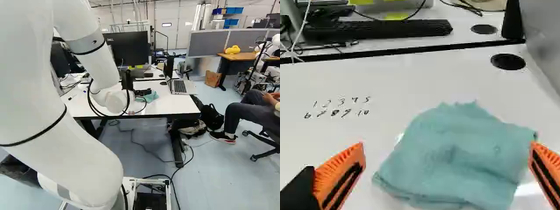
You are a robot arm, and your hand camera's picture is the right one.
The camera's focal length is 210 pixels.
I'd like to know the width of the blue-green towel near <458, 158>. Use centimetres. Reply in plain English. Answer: The real-world width of the blue-green towel near <458, 158> is close to 16.7 cm.
